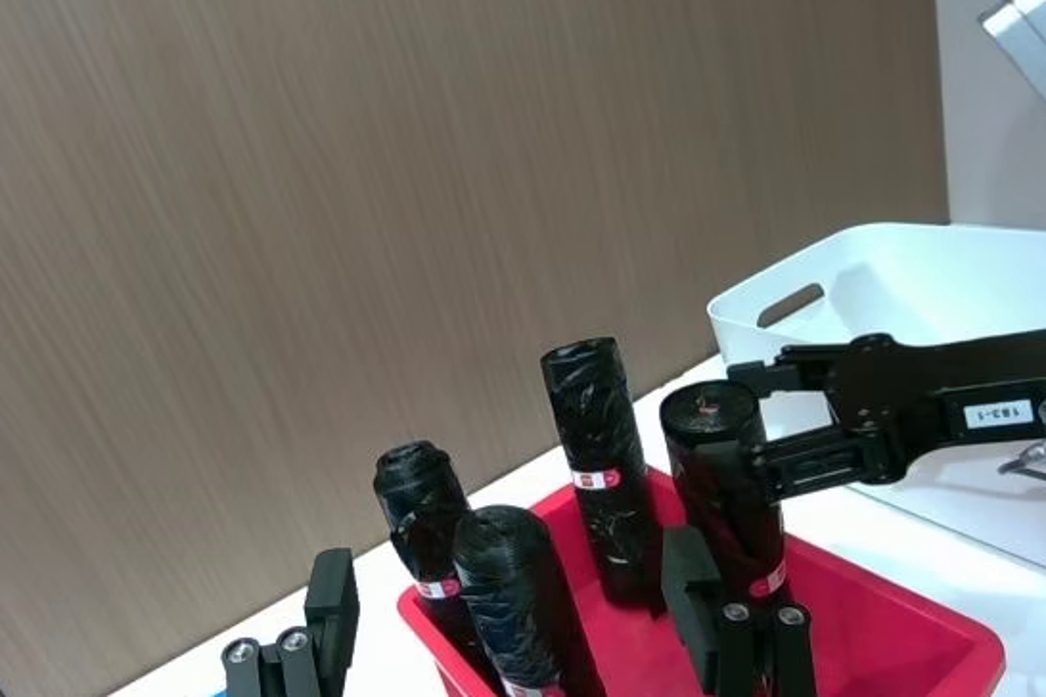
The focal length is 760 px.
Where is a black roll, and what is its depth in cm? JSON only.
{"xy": [516, 588], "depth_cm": 29.0}
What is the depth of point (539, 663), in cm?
30.3
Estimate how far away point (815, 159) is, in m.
0.748
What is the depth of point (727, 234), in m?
0.714
